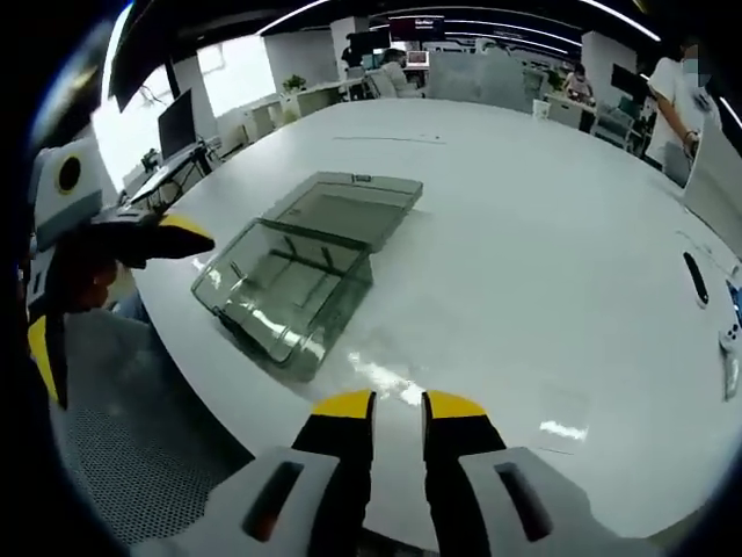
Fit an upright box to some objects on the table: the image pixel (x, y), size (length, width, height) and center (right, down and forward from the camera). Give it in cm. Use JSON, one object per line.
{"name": "transparent plastic box", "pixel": [285, 294], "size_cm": [17.2, 12.9, 4.8], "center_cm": [-9.5, 0.6, 22.0]}

